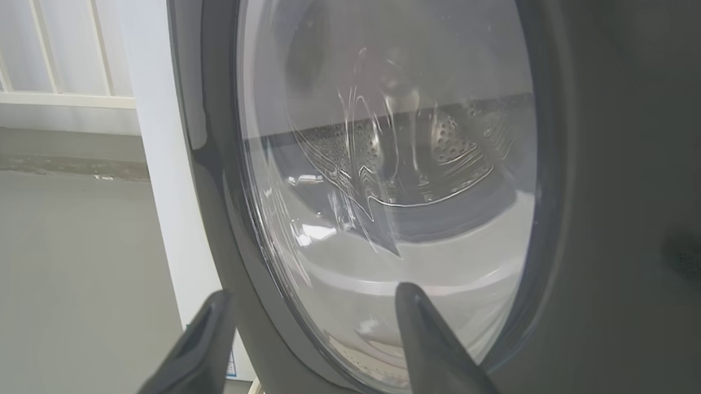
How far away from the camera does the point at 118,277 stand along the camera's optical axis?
0.80m

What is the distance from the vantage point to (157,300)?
743 millimetres

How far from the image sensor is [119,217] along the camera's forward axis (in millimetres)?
986

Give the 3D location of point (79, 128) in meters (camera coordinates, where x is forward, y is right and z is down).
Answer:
(1.174, -0.815, -0.208)

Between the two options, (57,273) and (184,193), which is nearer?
(184,193)

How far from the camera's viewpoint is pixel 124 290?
2.496 ft

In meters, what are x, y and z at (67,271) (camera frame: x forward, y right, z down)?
(0.793, -0.588, 0.155)

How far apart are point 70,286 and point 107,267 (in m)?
0.08

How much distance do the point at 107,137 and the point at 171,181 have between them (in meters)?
0.93

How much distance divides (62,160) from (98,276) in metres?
0.50

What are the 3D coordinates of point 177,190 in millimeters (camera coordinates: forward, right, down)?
(453, -198, -7)

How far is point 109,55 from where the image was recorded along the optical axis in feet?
3.48

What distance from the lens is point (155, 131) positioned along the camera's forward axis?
0.42 metres

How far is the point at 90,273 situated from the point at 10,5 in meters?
0.76

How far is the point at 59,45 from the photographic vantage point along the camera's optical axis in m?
1.04

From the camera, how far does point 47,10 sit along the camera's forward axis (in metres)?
1.00

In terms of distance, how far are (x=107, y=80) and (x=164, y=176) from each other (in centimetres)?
84.7

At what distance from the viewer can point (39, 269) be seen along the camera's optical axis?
78.9 cm

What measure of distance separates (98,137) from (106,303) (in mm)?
664
